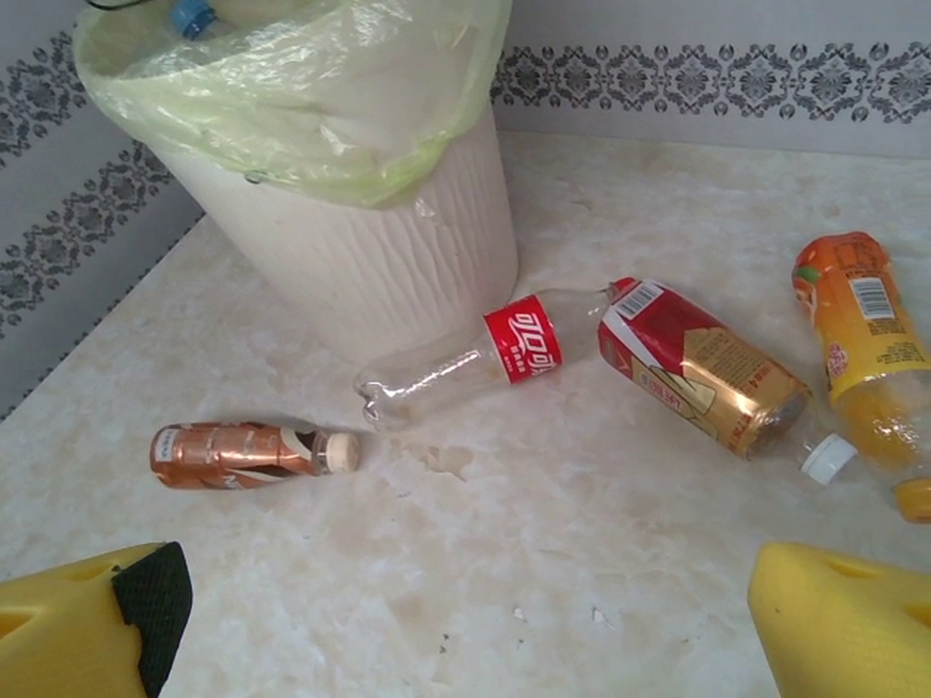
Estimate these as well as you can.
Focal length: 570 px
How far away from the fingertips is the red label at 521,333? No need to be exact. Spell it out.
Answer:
Thirty-five centimetres
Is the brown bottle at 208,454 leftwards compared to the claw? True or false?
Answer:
True
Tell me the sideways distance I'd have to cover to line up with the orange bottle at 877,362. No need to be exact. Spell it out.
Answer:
Right twenty-six centimetres
